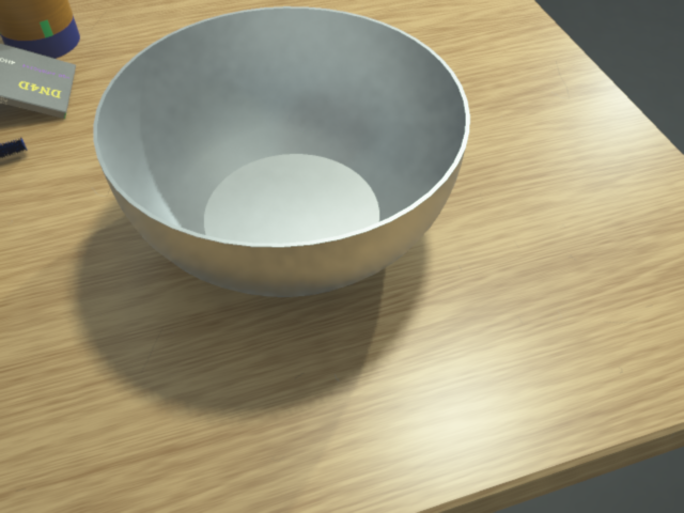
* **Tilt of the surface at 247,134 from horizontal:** 44 deg
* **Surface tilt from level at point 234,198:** 0 deg
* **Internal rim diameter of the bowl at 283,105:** 0.15m
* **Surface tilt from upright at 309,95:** 32 deg
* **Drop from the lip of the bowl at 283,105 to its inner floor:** 0.07m
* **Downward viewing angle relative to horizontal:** 51 deg
